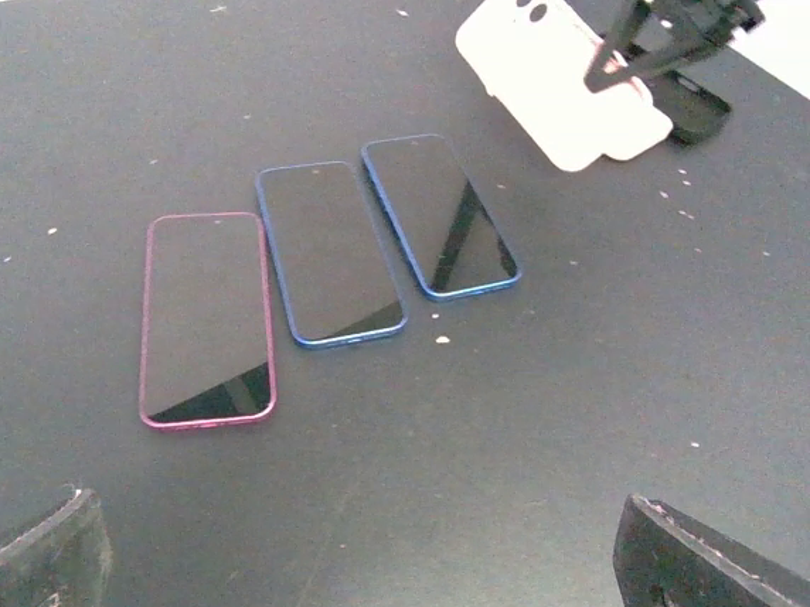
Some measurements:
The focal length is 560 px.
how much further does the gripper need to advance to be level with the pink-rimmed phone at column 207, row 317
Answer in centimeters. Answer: roughly 23.3 centimeters
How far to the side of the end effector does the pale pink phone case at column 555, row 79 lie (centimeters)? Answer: right 14.5 centimeters
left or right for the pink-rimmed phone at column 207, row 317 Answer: left
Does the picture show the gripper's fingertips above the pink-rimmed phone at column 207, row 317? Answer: no
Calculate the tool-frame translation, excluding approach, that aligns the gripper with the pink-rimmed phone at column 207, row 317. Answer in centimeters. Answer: left 9.4 centimeters, down 6.2 centimeters
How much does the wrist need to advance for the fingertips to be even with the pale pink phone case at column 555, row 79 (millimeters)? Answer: roughly 398 millimeters
